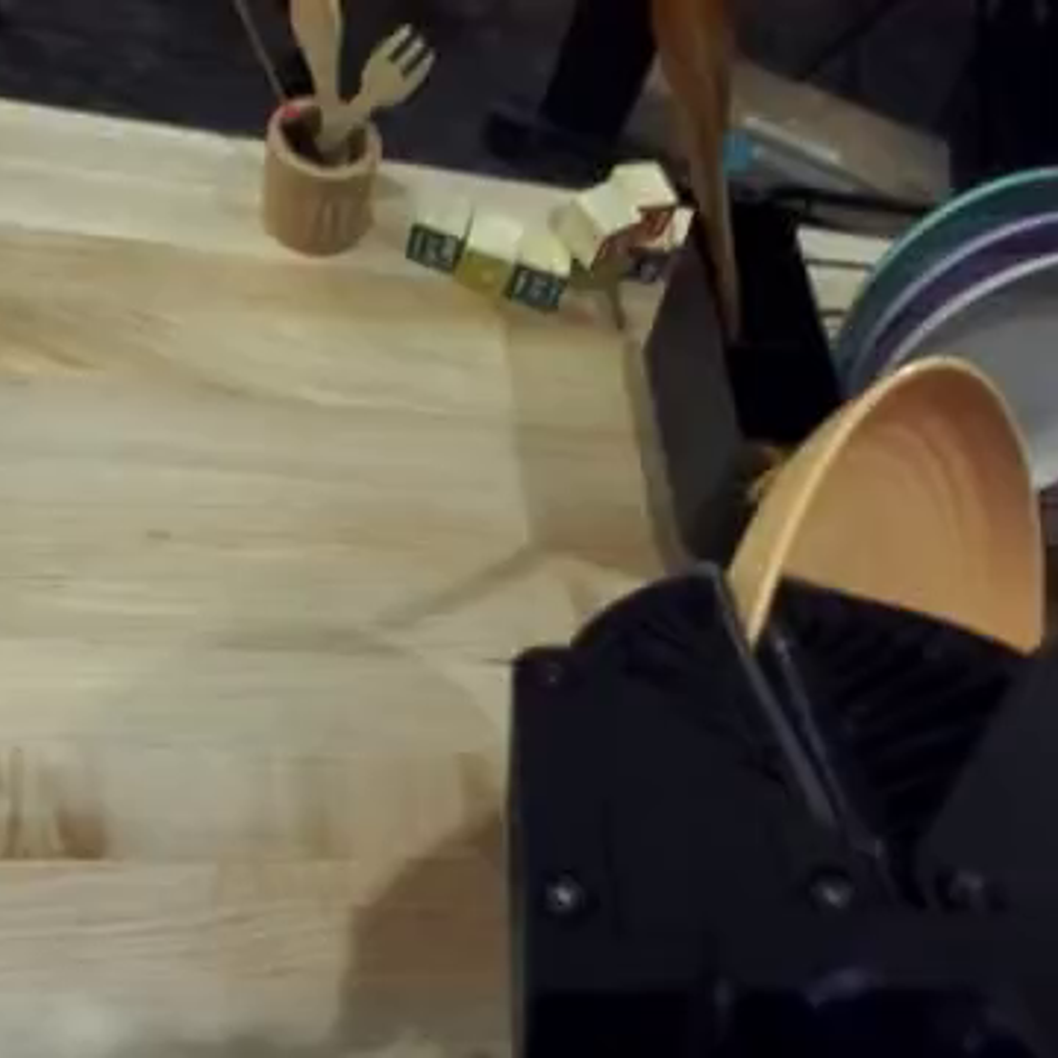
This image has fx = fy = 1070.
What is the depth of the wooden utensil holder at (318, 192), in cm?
55.5
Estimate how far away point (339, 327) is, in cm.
58.3
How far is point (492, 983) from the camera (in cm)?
44.4
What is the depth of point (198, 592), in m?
0.49
